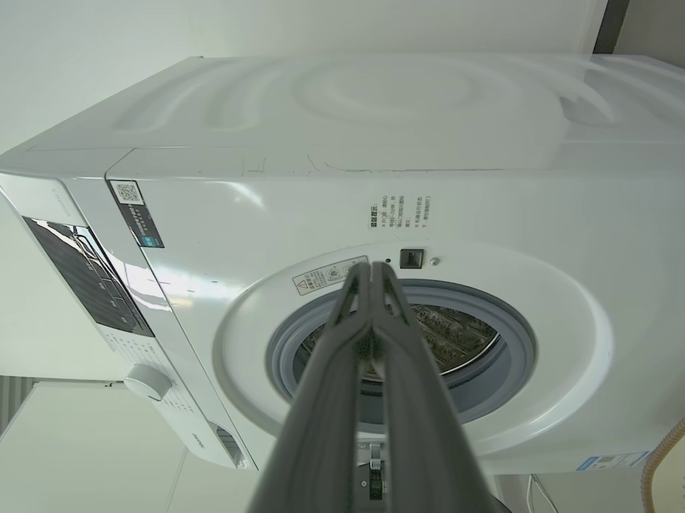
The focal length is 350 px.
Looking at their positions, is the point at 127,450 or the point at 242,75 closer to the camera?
the point at 242,75

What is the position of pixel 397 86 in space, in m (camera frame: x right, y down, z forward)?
(0.074, -0.227, 0.462)

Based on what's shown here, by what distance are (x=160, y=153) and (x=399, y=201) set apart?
205 mm

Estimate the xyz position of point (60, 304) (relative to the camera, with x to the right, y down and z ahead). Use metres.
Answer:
(-0.983, 0.168, 1.276)

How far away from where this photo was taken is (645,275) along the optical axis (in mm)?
308

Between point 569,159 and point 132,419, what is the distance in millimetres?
1663

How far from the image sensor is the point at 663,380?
41.8 centimetres

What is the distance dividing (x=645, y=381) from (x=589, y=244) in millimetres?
282

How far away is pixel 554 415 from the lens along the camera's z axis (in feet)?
1.628

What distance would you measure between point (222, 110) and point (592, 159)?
36.4cm

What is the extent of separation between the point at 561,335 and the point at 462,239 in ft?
0.719

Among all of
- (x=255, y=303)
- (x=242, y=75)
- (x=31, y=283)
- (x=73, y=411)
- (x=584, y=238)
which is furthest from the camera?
(x=73, y=411)

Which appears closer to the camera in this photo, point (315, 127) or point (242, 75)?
point (315, 127)

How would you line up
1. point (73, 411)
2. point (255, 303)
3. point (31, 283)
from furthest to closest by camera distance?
point (73, 411) > point (31, 283) > point (255, 303)

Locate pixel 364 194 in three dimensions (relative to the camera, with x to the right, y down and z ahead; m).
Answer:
(0.017, -0.048, 0.273)

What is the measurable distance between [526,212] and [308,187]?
174 mm

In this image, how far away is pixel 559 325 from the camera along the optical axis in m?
0.390

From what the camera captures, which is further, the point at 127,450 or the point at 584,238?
the point at 127,450

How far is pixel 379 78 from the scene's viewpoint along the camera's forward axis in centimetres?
49.8

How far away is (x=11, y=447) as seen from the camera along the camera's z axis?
133.3 cm

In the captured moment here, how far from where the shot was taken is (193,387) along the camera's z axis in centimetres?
48.0

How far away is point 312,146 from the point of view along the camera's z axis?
0.304m

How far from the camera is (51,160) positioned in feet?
1.001
